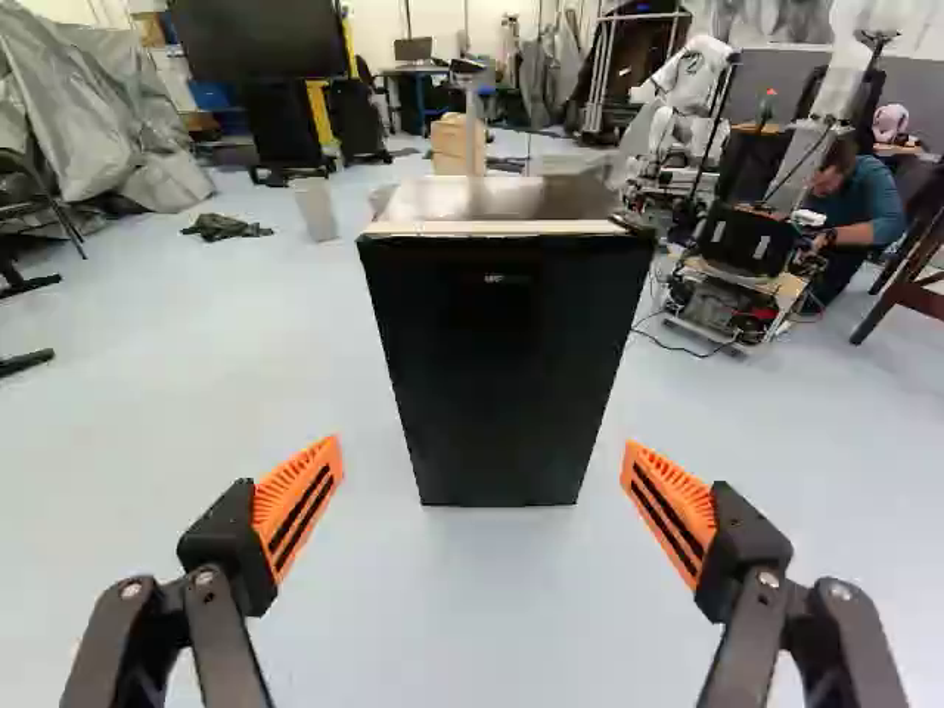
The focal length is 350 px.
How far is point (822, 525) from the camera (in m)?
1.008
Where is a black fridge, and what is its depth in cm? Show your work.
Position in the image: (500, 362)
Opposite edges: (381, 340), (626, 340)
Size in pixels = 626 - 381 = 245 px
Physical size ≈ 45.4 cm
Depth = focal length · physical size / size in pixels = 350 · 45.4 / 245 = 64.9 cm
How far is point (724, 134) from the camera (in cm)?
201.0
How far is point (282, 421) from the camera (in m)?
1.338
